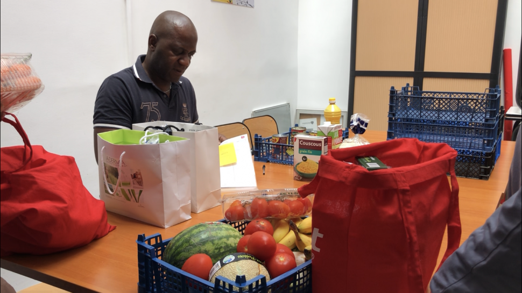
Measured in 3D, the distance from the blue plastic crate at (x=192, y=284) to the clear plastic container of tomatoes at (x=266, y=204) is 1.1 feet.
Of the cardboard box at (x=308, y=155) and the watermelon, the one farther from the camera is the cardboard box.
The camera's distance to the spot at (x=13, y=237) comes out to 4.5 feet.
